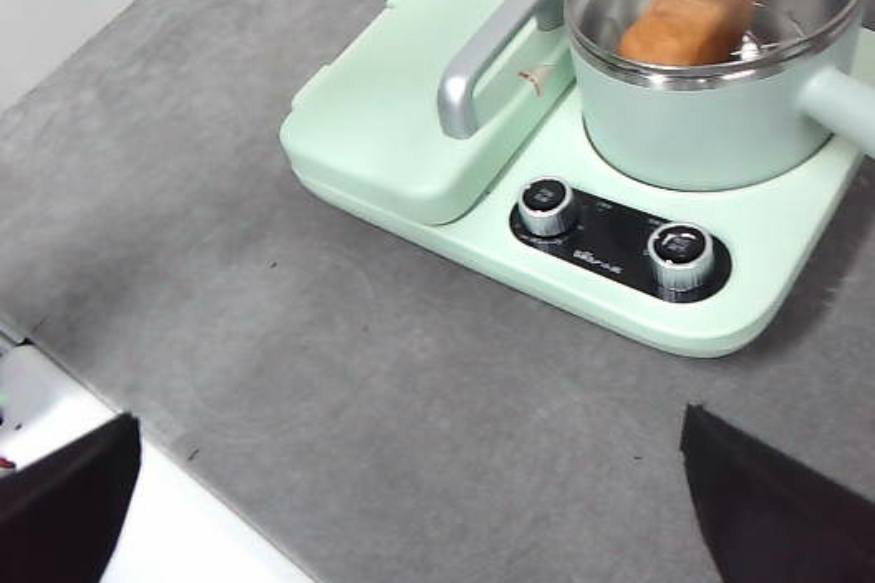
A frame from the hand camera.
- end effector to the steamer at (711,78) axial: 10.8 in
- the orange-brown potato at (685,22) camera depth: 16.0 in
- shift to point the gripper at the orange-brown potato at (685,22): 5.8 in right; 1.7 in up
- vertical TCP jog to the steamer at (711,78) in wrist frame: 0.8 in up
